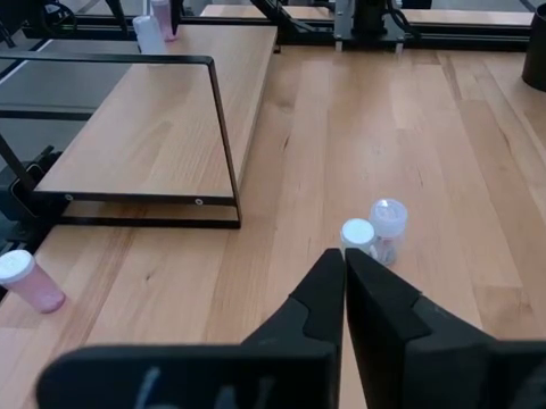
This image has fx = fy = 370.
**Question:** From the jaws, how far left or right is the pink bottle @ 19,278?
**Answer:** 0.237 m left

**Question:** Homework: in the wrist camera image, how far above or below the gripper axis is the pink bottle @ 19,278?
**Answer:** 0.097 m down

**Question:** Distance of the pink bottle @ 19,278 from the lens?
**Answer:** 0.279 m

